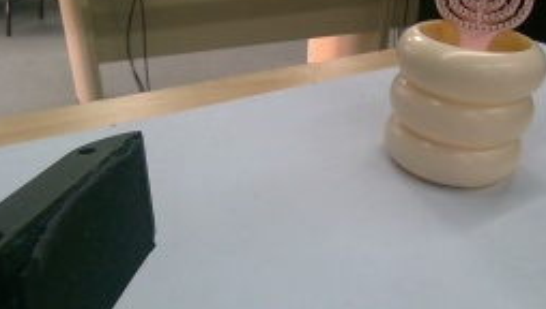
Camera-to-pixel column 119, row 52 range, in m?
The estimated depth of pixel column 119, row 52 from the camera is 1.54 m.
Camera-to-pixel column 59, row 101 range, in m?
The estimated depth of pixel column 59, row 101 from the camera is 2.03 m.
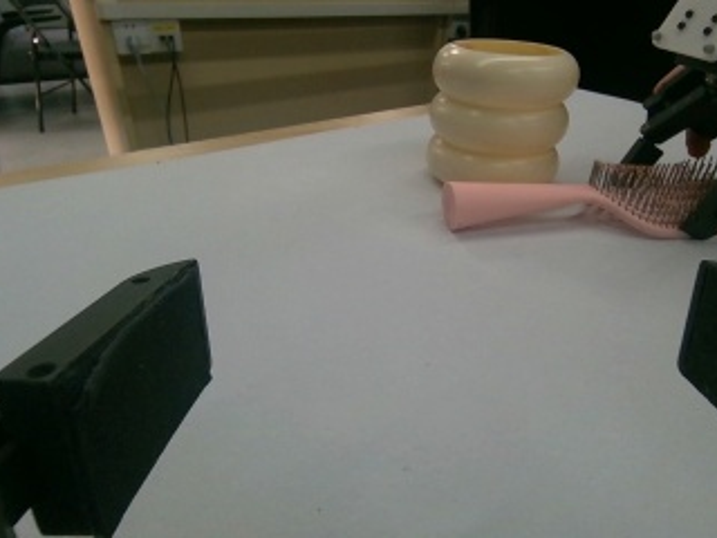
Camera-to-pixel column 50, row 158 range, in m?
The estimated depth of pixel column 50, row 158 from the camera is 2.35 m.
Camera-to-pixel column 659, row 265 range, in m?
The estimated depth of pixel column 659, row 265 from the camera is 0.28 m.
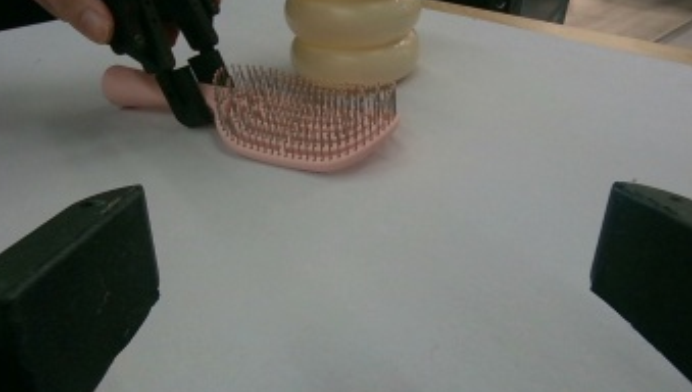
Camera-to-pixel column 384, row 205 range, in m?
The estimated depth of pixel column 384, row 205 from the camera is 0.23 m.
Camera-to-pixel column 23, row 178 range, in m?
The estimated depth of pixel column 23, row 178 from the camera is 0.27 m.
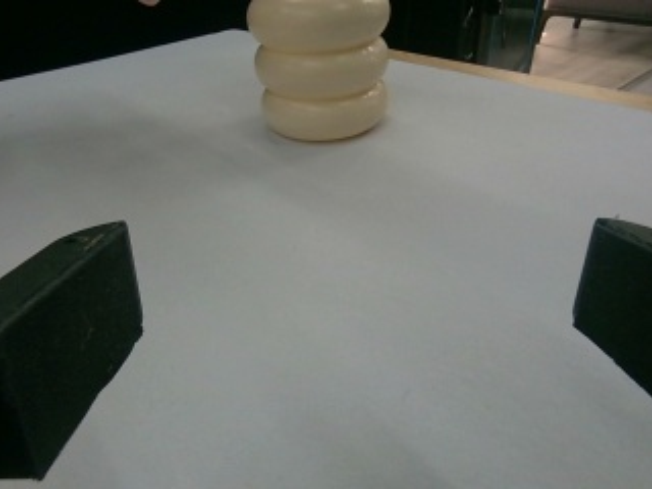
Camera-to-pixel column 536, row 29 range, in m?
The estimated depth of pixel column 536, row 29 from the camera is 2.01 m.
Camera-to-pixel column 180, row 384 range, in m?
The estimated depth of pixel column 180, row 384 from the camera is 0.17 m.
